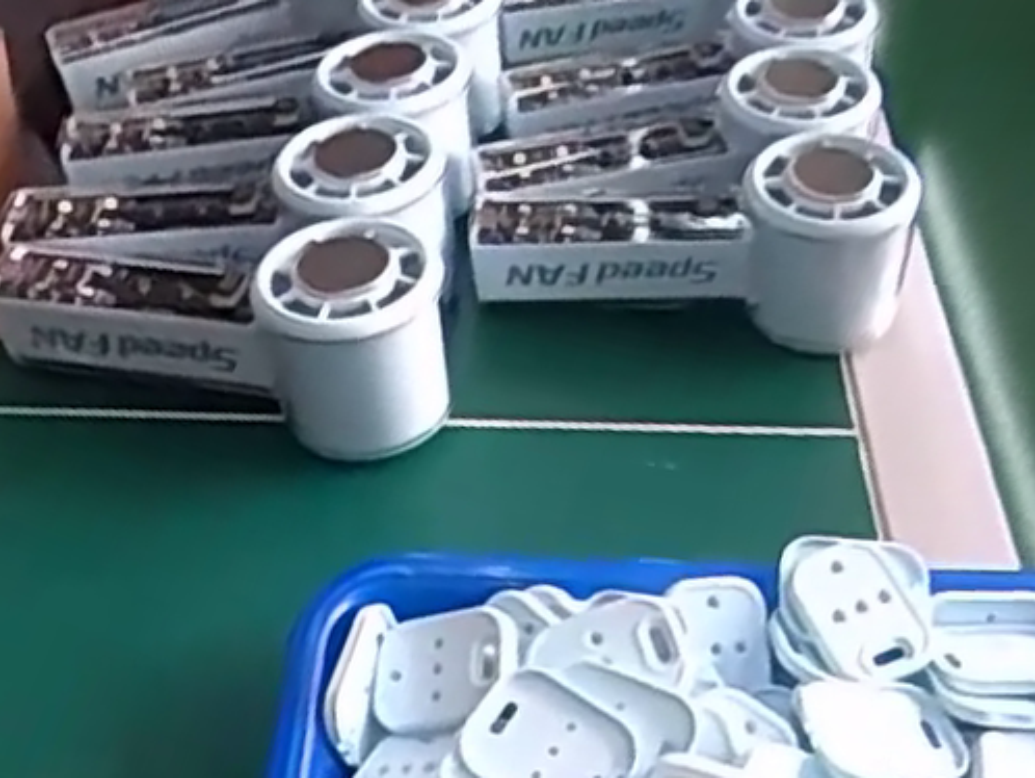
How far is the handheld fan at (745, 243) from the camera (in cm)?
48.1
